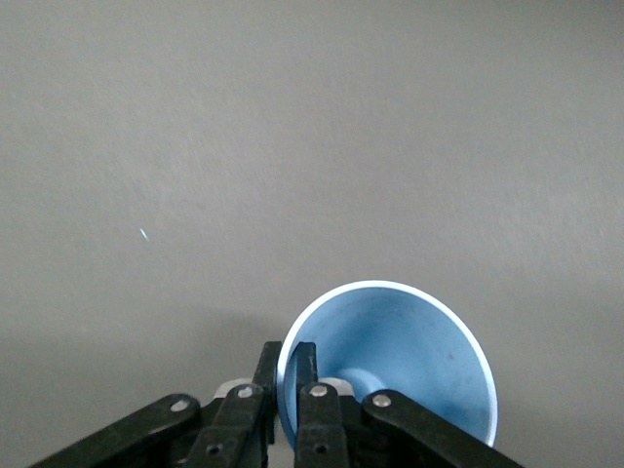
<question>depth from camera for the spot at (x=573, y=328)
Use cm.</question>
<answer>27.0 cm</answer>
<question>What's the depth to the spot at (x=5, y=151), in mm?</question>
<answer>275 mm</answer>
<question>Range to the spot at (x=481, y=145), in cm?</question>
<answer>28.3 cm</answer>
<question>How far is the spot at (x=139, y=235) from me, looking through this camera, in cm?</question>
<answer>27.1 cm</answer>
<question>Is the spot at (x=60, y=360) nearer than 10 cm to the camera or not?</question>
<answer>nope</answer>
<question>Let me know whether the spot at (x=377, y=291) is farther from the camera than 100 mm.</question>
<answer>yep</answer>
